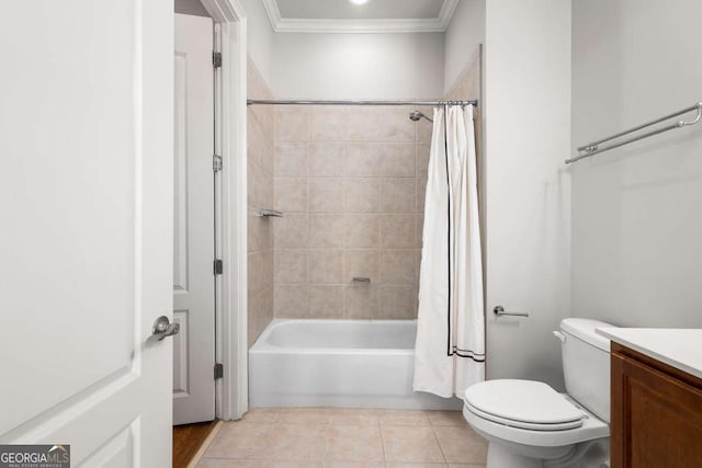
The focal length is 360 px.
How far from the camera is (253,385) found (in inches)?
88.2

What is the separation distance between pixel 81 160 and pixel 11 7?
235 mm

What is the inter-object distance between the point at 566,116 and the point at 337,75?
174 cm

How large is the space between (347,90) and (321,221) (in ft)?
3.59

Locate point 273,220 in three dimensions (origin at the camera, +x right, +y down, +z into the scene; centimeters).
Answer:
(-62, -11, 293)

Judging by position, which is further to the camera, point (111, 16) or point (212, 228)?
point (212, 228)

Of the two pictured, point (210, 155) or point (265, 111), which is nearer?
point (210, 155)

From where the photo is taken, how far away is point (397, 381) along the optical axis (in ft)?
7.30

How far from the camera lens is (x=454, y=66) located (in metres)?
2.66

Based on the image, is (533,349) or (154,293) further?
(533,349)

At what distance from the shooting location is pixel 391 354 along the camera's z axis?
222 cm

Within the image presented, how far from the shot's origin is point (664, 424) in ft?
2.60

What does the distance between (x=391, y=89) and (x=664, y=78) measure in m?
1.90

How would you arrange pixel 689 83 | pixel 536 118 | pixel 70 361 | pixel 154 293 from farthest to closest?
pixel 536 118 → pixel 689 83 → pixel 154 293 → pixel 70 361

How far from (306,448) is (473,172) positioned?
1.71 metres

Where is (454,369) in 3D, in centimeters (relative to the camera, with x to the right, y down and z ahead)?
(60, 78, 209)

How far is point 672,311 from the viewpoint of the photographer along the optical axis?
1354 millimetres

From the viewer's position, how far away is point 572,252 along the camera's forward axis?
6.48 feet

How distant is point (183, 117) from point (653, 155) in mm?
2197

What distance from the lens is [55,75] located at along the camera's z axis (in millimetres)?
600

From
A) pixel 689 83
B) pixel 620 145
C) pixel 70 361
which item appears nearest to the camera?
pixel 70 361

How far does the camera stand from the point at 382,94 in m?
2.97

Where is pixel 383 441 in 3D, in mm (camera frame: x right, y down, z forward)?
(170, 1090, 1912)
